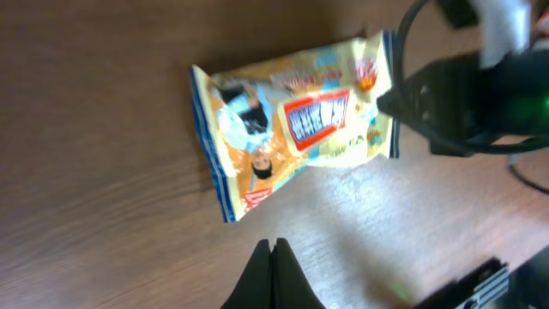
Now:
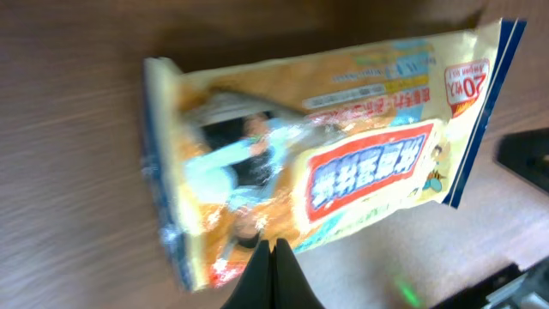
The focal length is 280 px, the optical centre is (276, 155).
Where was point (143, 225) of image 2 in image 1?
[155, 176]
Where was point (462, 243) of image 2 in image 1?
[424, 222]
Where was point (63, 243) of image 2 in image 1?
[105, 186]
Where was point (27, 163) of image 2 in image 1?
[92, 127]
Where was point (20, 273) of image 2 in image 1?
[77, 207]
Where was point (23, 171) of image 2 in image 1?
[89, 132]
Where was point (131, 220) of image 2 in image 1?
[148, 171]
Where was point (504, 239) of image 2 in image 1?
[468, 222]
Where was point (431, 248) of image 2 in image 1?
[394, 224]
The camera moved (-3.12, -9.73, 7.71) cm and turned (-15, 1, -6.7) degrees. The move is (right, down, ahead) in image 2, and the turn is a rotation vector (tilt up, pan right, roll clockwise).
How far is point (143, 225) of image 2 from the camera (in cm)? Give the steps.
Same point in image 1: (155, 176)
Lens distortion: small
Corrected for the turn = (155, 176) rotated by (15, -1, 6.7) degrees = (149, 87)
Shift in y = 87 - 225 = -138 px
Pixels from centre = 87 - 155 = -68 px
Depth = (focal length * move down - pixels from centre * move ahead) / shift = (280 * (-9.73) - (-68) * 7.71) / (-138) = (-2724.4 - (-524.28)) / (-138) = -2200.12 / (-138) = 15.9 cm
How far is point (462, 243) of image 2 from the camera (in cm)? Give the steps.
Same point in image 1: (424, 222)
Lens distortion: small
Corrected for the turn = (424, 222) rotated by (15, -1, 6.7) degrees = (409, 163)
Shift in y = 163 - 243 = -80 px
Pixels from centre = 163 - 155 = 8 px
Depth = (focal length * move down - pixels from centre * move ahead) / shift = (280 * (-9.73) - 8 * 7.71) / (-80) = (-2724.4 - 61.68) / (-80) = -2786.08 / (-80) = 34.8 cm
